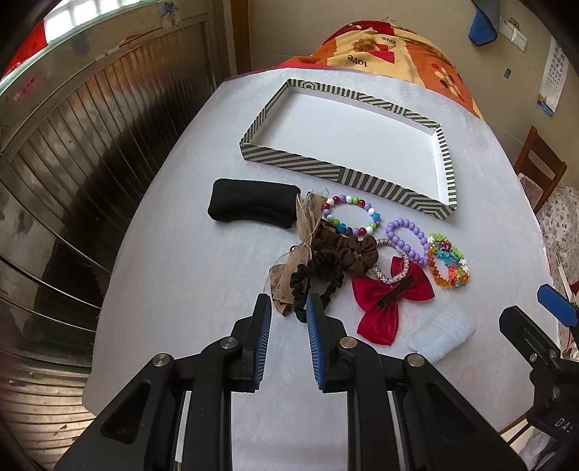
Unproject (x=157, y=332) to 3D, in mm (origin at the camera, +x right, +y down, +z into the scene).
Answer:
(-147, 100, 203)

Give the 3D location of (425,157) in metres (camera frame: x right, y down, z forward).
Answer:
(0.259, -0.162, 0.342)

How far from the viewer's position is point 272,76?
0.41 metres

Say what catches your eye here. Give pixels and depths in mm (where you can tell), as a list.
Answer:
- empty striped tray (326, 170): 289 mm
- red bow (384, 301): 211 mm
- multicolour bead bracelet (347, 199)
- purple bead bracelet (409, 248)
- brown scrunchie (347, 250): 230 mm
- black scrunchie (318, 272): 221 mm

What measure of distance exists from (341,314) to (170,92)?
1.923 feet

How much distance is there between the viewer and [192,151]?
0.33m

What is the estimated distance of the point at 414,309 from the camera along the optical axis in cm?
22.5

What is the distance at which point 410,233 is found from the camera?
271 millimetres

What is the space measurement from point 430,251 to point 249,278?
0.23 meters

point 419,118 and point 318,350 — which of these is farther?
point 419,118

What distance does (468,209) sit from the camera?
30.0 centimetres

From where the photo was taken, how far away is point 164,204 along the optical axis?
27.9cm

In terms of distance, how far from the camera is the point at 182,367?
0.07 meters

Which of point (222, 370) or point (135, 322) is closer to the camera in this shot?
point (222, 370)

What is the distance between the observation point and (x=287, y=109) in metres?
0.38

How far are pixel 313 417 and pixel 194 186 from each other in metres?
0.33

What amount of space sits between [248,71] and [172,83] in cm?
43.8
